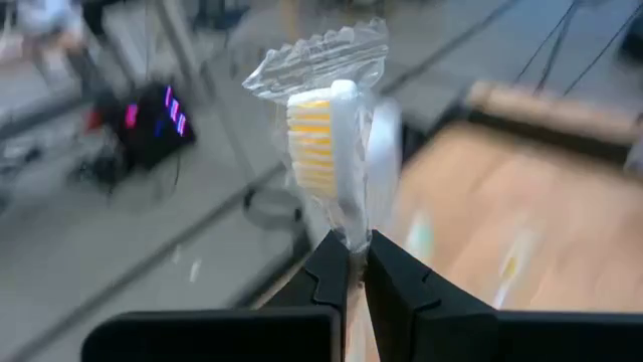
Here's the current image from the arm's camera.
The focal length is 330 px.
farther of the wrapped toothbrush at (327, 151) and the spot at (606, 172)	spot at (606, 172)
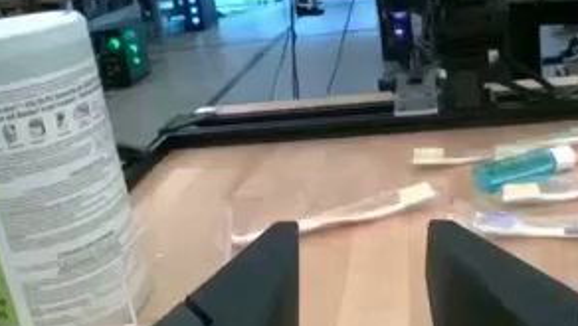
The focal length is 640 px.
farther of the spot at (218, 297) and the white tub at (38, 172)	white tub at (38, 172)
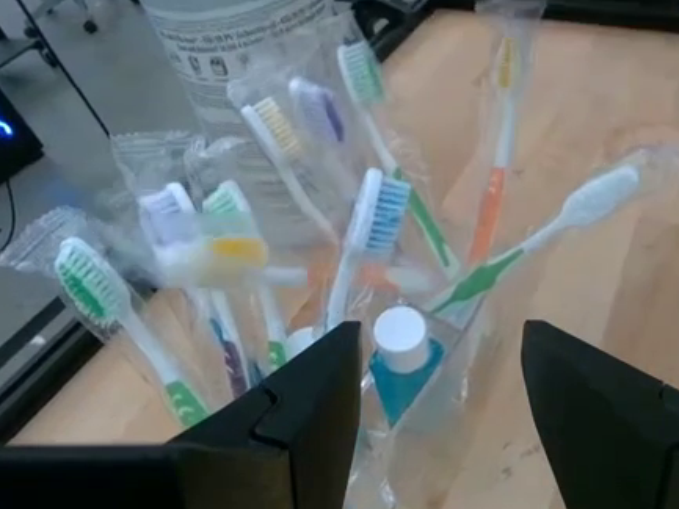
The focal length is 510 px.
farther of the white tub at (236, 25) and the spot at (140, 184)	white tub at (236, 25)
